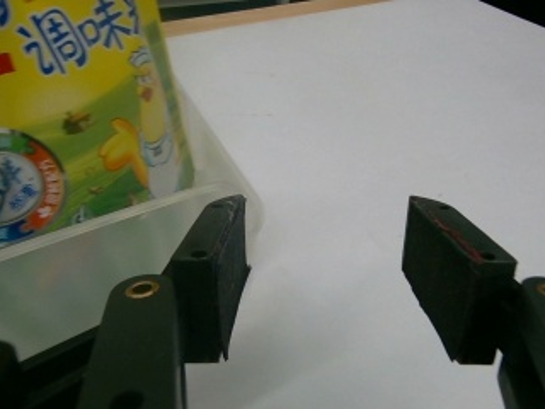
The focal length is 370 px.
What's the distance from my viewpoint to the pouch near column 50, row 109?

Maybe 5.6 in.

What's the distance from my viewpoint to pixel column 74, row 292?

Maybe 5.3 in.

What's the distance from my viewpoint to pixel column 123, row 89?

Maybe 6.2 in.

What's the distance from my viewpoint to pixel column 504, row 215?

Maybe 9.8 in.

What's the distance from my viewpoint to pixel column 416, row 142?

Maybe 11.9 in.

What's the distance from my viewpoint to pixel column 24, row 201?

Maybe 5.7 in.

